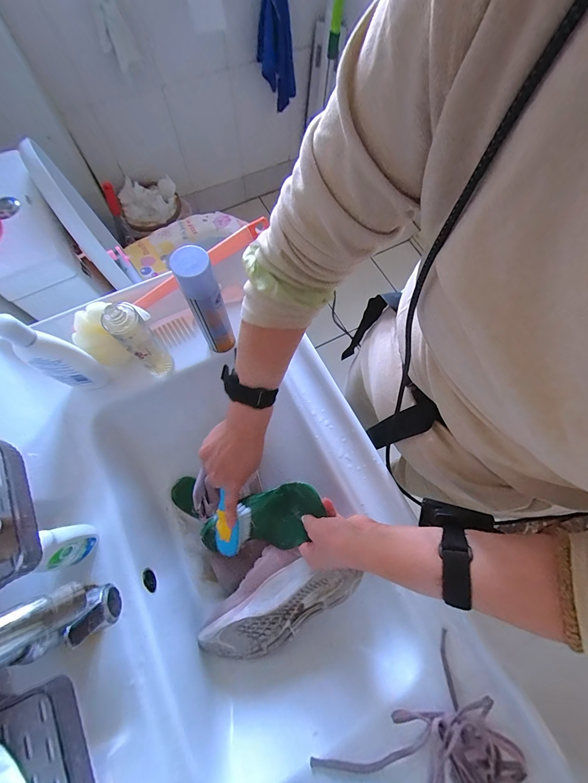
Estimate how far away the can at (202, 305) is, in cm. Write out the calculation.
Edge pixels: (181, 246), (231, 349)
Real span ≈ 15.2 cm
Span in the image = √((231 − 181)² + (349 − 246)²) = 114 px
Focal length ≈ 330 px
Distance from the camera = focal length × real span / span in the image = 330 × 15.2 / 114 = 44.0 cm
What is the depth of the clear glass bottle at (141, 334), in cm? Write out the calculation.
Edge pixels: (108, 305), (173, 367)
Real span ≈ 12.4 cm
Span in the image = √((173 − 108)² + (367 − 305)²) = 90 px
Distance from the camera = focal length × real span / span in the image = 330 × 12.4 / 90 = 45.5 cm
